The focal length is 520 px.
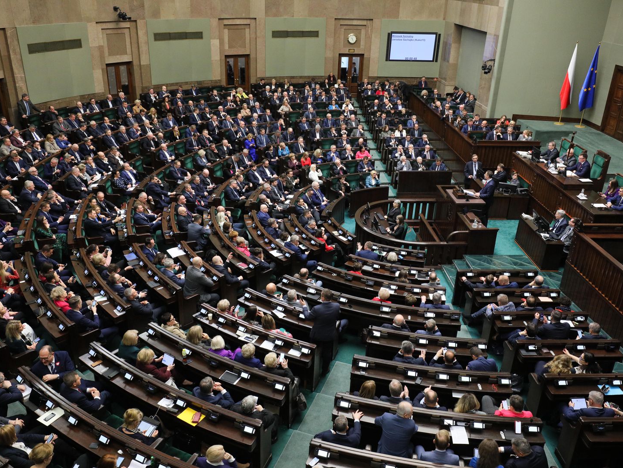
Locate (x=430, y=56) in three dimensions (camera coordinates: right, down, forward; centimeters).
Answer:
(522, -779, 2284)

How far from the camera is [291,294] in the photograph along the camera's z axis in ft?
23.5

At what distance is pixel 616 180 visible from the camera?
10.3 m

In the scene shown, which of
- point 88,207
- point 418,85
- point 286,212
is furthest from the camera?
point 418,85

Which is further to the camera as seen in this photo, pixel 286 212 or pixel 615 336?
pixel 286 212

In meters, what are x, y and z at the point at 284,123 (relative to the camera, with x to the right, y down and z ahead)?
(-0.92, -3.68, 17.23)

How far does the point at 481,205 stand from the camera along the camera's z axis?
35.4ft

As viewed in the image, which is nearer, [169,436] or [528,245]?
[169,436]

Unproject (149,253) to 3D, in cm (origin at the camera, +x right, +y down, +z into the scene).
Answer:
(-269, 33, 855)

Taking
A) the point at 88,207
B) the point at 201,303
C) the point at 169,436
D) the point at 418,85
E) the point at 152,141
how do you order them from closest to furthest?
the point at 169,436 → the point at 201,303 → the point at 88,207 → the point at 152,141 → the point at 418,85

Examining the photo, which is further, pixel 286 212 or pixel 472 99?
pixel 472 99

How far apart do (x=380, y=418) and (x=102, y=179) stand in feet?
28.2

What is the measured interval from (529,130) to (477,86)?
5.62m

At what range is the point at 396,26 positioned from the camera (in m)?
22.3

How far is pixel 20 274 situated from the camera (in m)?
7.39

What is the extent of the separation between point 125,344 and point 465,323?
201 inches

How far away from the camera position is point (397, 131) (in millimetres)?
15311

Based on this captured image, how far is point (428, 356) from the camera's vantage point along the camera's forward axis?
6520 mm

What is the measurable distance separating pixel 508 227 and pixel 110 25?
14672 millimetres

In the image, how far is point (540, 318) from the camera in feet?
23.1

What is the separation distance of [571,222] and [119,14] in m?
15.7

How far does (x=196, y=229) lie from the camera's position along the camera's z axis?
9.13 metres

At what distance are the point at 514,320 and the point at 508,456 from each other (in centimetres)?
267
